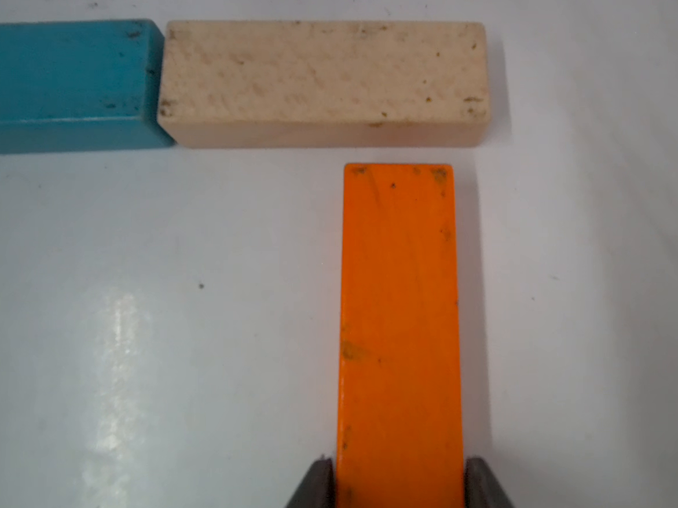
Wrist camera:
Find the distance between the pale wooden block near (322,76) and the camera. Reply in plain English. The camera is 10.8 cm from the pale wooden block near (322,76).
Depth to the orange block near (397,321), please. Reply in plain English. 9.1 cm, roughly.
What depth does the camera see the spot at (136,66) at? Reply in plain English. It's roughly 11.4 cm from the lens.
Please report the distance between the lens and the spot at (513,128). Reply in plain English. Around 11.3 cm.
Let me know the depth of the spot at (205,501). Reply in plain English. Estimated at 10.1 cm.
